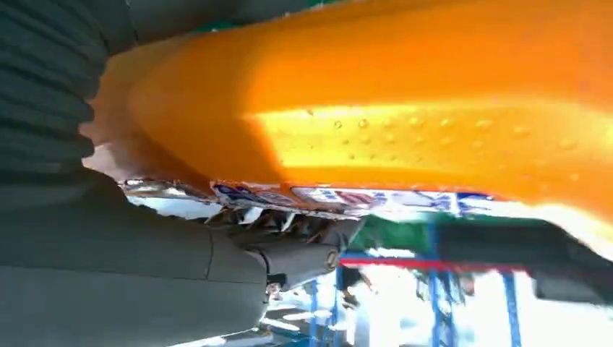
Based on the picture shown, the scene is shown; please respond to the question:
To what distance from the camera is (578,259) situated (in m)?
0.585

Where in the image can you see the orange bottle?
[405, 108]
